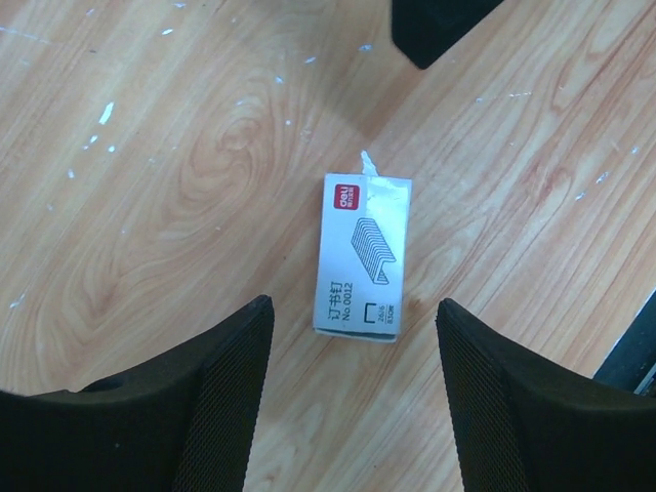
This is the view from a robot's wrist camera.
the point at (x=395, y=180) z-depth (centimetres):
15.1
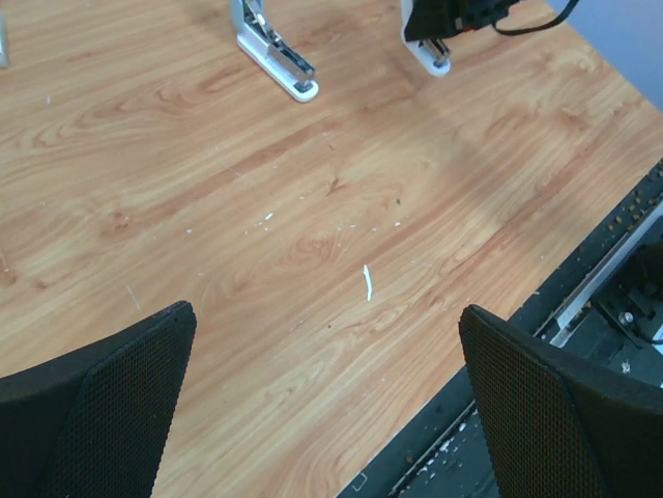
the point at (x=368, y=426) z-depth (centimetres):
35.2
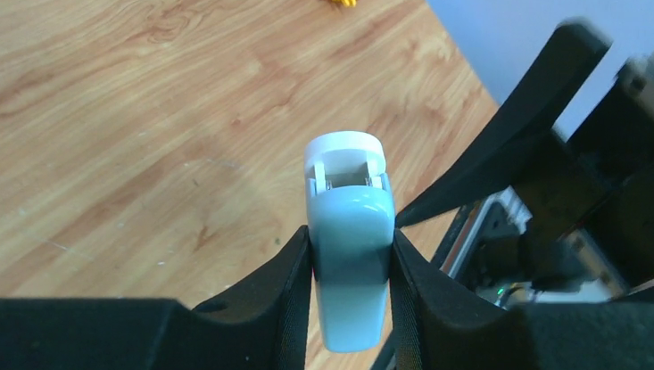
the point at (x=69, y=162) z-depth (centimetres):
28.5
